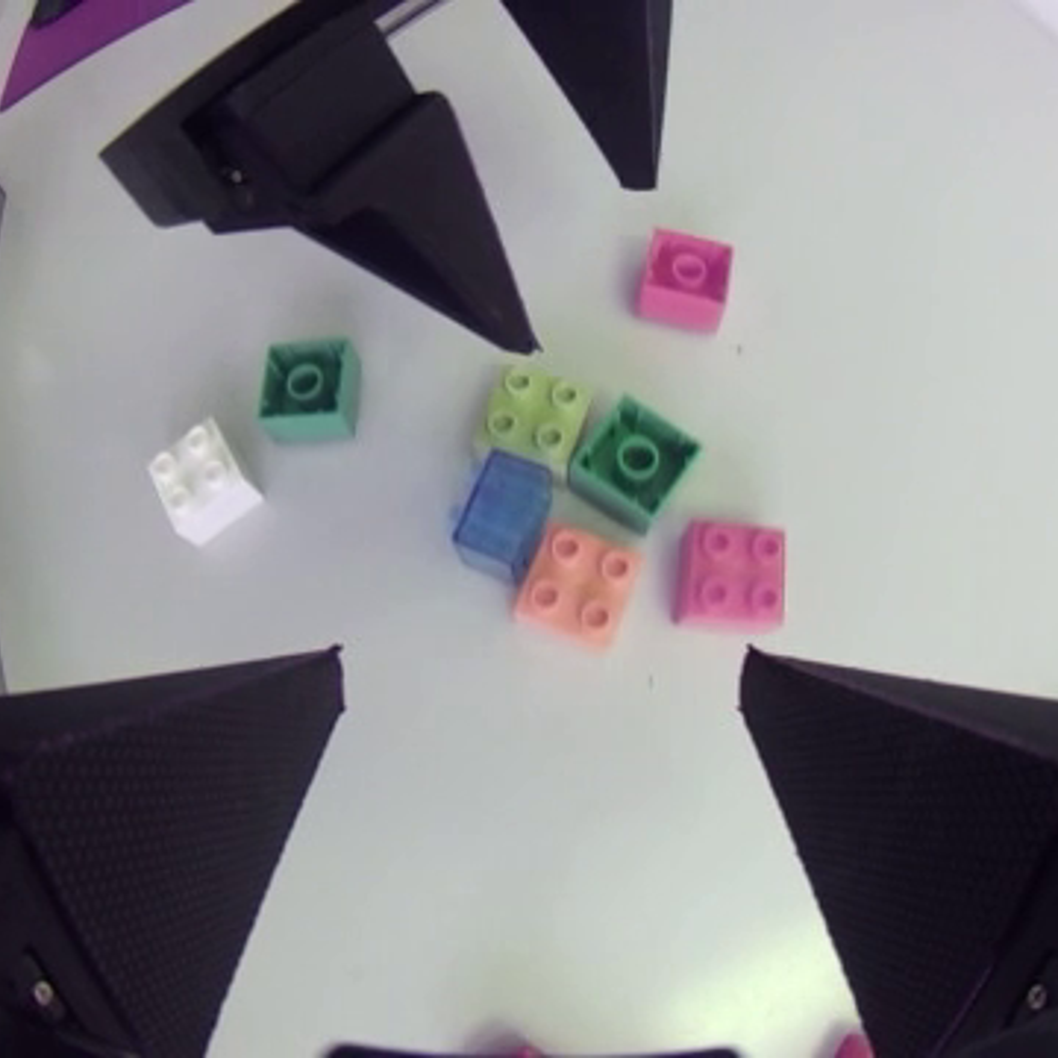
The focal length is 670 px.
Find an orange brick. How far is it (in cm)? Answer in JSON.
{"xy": [571, 583], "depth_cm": 19.8}
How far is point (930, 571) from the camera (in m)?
0.22
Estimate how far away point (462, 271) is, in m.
0.12
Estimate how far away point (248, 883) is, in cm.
7.5
